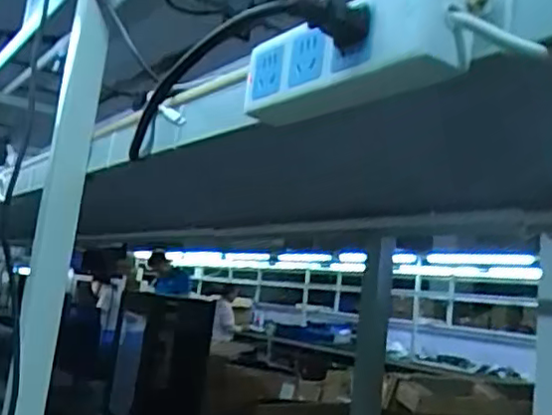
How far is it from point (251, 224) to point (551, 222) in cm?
66.2

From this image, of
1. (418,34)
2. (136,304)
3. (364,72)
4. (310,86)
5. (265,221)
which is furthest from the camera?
(136,304)

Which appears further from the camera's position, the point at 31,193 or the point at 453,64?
the point at 31,193

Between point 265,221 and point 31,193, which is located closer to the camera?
point 31,193

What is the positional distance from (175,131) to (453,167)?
0.44 meters

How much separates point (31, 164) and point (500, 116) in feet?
2.42

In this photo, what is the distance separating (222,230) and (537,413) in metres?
1.26

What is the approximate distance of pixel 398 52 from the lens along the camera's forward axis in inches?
12.56

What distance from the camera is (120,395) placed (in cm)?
170.2

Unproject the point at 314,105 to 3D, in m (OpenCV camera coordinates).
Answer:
(0.024, -0.063, 0.394)

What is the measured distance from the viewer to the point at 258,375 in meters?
2.83

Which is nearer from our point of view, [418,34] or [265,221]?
[418,34]

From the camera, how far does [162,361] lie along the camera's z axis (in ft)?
5.53

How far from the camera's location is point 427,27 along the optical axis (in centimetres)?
31.2

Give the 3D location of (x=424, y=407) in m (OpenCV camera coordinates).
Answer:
(0.457, 0.616, 1.968)

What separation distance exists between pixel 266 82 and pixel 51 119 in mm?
2395

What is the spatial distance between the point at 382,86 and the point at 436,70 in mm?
38

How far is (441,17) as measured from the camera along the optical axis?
311 mm

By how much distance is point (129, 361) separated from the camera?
171.4 cm

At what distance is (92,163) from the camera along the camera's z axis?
0.83 meters

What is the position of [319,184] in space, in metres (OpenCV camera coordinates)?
(0.064, -0.033, 0.929)

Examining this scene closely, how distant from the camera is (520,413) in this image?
201.3cm

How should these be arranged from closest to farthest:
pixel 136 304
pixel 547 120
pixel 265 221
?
pixel 547 120 < pixel 265 221 < pixel 136 304
